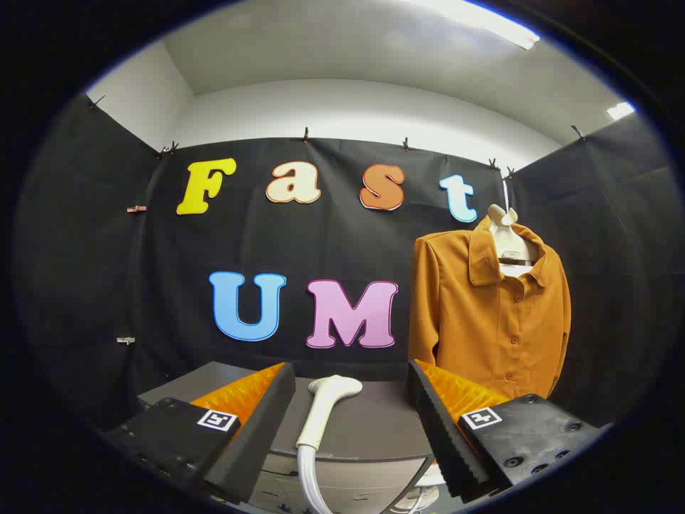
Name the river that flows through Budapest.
The Danube flows through Budapest.
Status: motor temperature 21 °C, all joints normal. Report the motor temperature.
The motor temperature is 21 °C.
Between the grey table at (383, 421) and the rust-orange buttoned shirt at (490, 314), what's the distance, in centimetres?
32.2 cm
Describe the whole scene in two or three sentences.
A two-fingered gripper reaches toward a white handheld device with a hose, which rests on a grey surface. An orange-brown buttoned shirt hangs to the right. Black cloth behind it carries colourful letters reading "Fast UM".
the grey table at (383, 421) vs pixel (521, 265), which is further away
pixel (521, 265)
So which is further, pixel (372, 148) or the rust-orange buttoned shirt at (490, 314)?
pixel (372, 148)
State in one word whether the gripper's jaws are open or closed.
Open
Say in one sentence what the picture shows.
The picture shows a fisheye view of an open gripper in front of a white handheld device with a hose, a hanging orange-brown shirt and a black backdrop with colourful letters.
